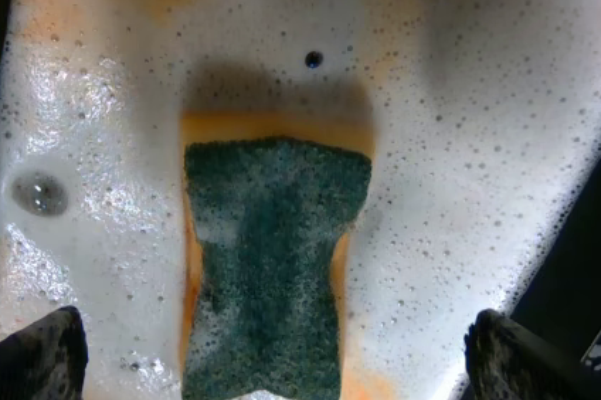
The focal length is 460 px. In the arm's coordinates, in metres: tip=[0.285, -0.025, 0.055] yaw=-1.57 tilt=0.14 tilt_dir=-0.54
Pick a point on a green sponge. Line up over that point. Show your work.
Green sponge: at (274, 268)
Going straight down, the gripper lands at: (264, 246)
Error right in the image ≈ 0.003 m
Error up in the image ≈ -0.007 m
Image right, in the arm's axes = (cos(yaw), sin(yaw)) = (cos(-1.57), sin(-1.57)) = (0.001, -1.000)
Image up, in the arm's axes = (-sin(yaw), cos(yaw)) = (1.000, 0.001)
Move = error right × image right + error up × image up = 0.003 × (0.001, -1.000) + (-0.007) × (1.000, 0.001) = (-0.007, -0.003) m
Goal = tip + move = (0.285, -0.025) + (-0.007, -0.003) = (0.278, -0.028) m
Distance to move = √((-0.007)² + (-0.003)²) = 0.008 m
Already lined up (within 0.02 m)? 0.008 < 0.02, so yes
